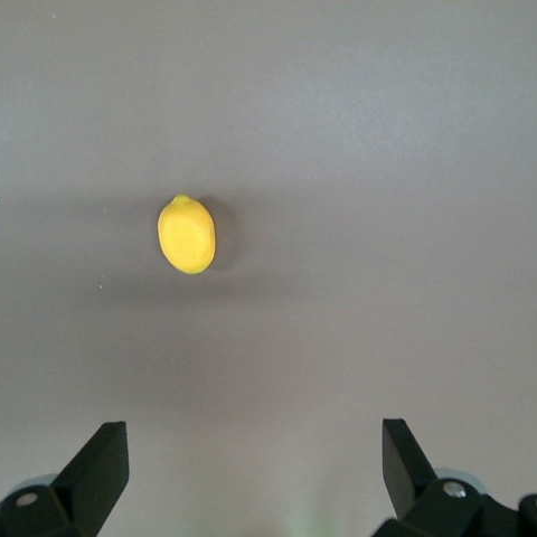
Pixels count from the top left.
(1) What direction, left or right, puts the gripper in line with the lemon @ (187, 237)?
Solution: Left
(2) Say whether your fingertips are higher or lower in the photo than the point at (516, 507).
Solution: Higher
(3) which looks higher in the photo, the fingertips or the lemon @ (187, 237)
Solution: The lemon @ (187, 237)
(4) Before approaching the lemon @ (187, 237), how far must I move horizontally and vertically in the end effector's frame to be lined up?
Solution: Left 0.091 m, up 0.059 m
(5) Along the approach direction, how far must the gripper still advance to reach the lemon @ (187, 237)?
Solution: 0.319 m
